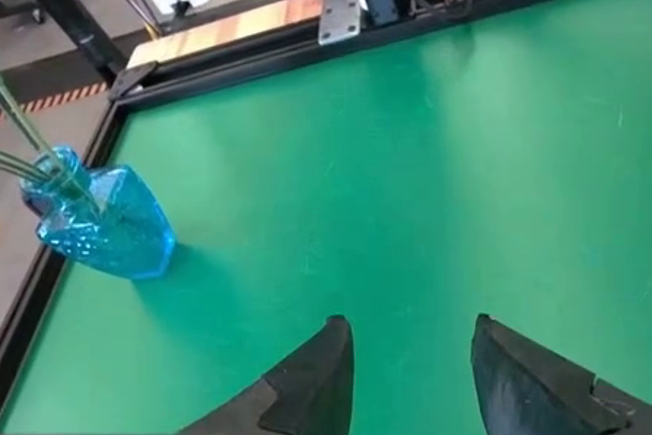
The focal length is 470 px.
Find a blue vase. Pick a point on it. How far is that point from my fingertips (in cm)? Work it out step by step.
Where the fingertips would meet: at (415, 338), depth ≈ 11.0 cm
Blue vase: at (102, 226), depth ≈ 36.7 cm
Ahead = object depth − fingertip depth = 36.7 − 11.0 = 25.7 cm
Right of the fingertips ≈ -22.0 cm
Down from the fingertips ≈ -4.2 cm
Total distance = √(ahead² + right² + down²) = √(25.7² + (-22.0)² + (-4.2)²) = 34.1 cm
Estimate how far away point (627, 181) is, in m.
0.35
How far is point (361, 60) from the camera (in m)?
0.53
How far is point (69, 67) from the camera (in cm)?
279.2
